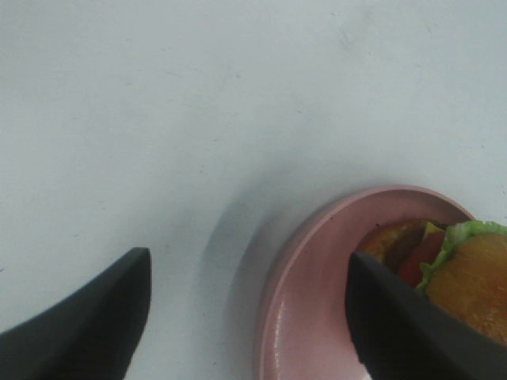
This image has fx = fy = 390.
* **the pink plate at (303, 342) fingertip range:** 0.145 metres.
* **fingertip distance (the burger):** 0.140 metres.
